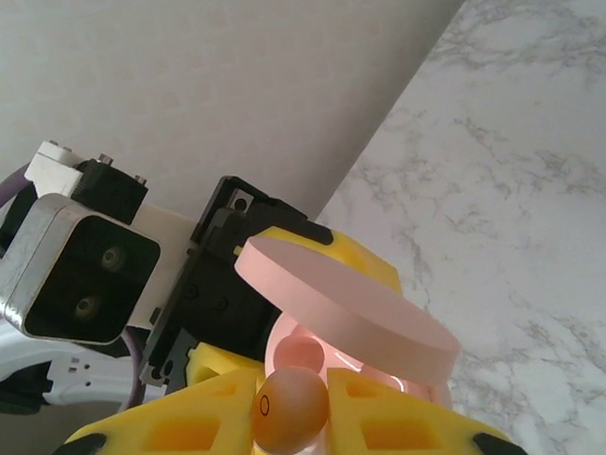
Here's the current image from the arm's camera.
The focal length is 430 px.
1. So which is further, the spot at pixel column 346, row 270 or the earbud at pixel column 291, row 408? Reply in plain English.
In terms of distance to the camera, between the spot at pixel column 346, row 270 and the earbud at pixel column 291, row 408 the larger belongs to the spot at pixel column 346, row 270.
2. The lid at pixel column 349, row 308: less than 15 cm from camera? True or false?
True
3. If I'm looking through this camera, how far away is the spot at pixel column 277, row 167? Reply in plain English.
The estimated depth of the spot at pixel column 277, row 167 from the camera is 75.1 cm.
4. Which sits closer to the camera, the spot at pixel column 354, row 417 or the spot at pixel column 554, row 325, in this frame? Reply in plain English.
Of the spot at pixel column 354, row 417 and the spot at pixel column 554, row 325, the camera is closer to the spot at pixel column 354, row 417.
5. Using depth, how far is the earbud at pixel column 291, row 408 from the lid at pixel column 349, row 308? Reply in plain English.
Measured point to point, the earbud at pixel column 291, row 408 and the lid at pixel column 349, row 308 are 2.1 cm apart.
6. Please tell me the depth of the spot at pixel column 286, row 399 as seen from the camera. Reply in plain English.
Looking through the camera, the spot at pixel column 286, row 399 is about 7.8 cm away.
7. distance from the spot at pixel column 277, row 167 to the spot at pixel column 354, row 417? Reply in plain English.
In the real scene, the spot at pixel column 277, row 167 and the spot at pixel column 354, row 417 are separated by 69.8 cm, point to point.
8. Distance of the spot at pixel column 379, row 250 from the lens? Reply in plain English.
Along the camera's viewing axis, the spot at pixel column 379, row 250 is 61.1 cm out.
